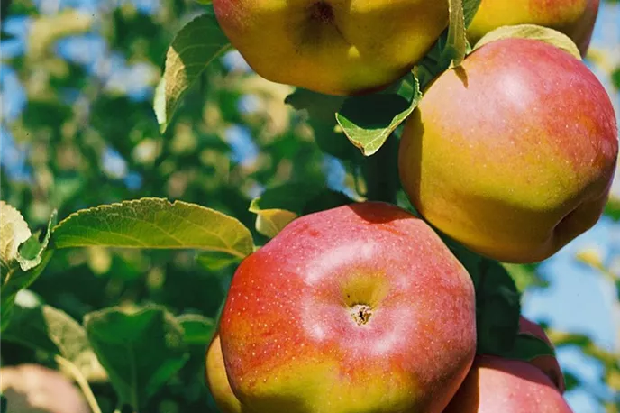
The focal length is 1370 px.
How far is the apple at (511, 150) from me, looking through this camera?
The apple at (511, 150) sits about 460 mm away.
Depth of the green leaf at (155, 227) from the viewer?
Maybe 498 mm.
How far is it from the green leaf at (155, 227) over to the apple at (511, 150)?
The distance is about 134 mm.
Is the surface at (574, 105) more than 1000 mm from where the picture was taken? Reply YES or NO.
NO
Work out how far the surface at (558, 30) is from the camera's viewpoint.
I'd say 520 mm.
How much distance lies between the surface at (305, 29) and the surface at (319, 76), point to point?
About 19 mm apart.
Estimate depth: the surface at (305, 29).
I'd say 473 mm.
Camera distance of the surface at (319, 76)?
It's roughly 484 mm from the lens.
